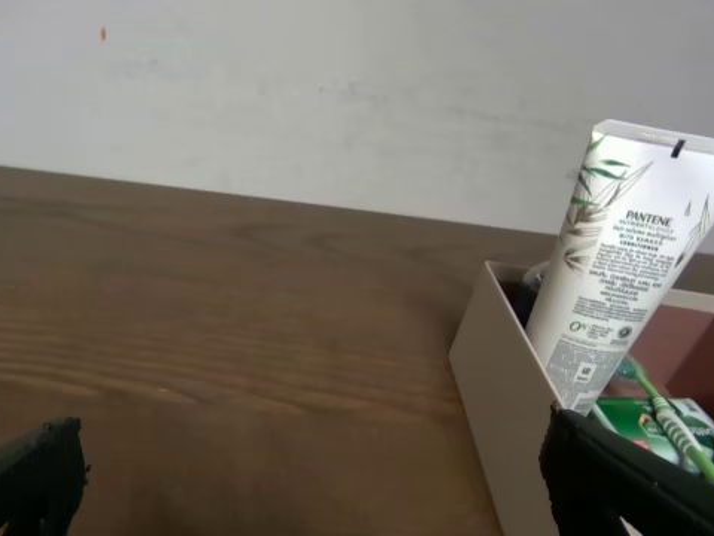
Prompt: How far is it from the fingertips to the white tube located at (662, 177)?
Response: The fingertips are 22.8 cm from the white tube.

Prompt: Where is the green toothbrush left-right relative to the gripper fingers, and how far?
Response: I'd say 23.7 cm to the right.

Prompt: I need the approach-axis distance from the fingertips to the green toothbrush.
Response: 15.2 cm in the pointing direction.

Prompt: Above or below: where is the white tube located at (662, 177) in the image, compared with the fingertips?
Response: In the image, the white tube located at (662, 177) is above the fingertips.

